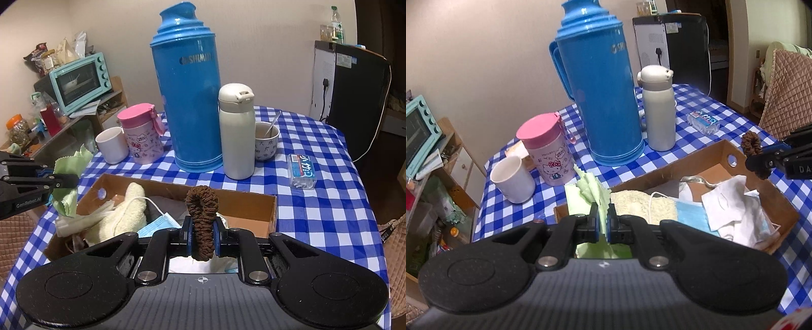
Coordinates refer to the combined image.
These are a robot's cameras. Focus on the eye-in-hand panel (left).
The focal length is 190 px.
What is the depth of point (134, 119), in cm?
39.8
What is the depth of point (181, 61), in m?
0.277
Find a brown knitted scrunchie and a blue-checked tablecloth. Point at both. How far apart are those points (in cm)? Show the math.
Brown knitted scrunchie: at (202, 215), depth: about 12.6 cm
Blue-checked tablecloth: at (317, 203), depth: about 31.0 cm
Gap in the image plane: about 22.0 cm
Depth gap = 31.0 - 12.6 = 18.4 cm
Straight-line distance = sqrt(gap in the image plane^2 + depth gap^2) = sqrt(22.0^2 + 18.4^2) = 28.7 cm
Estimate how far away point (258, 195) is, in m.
0.266
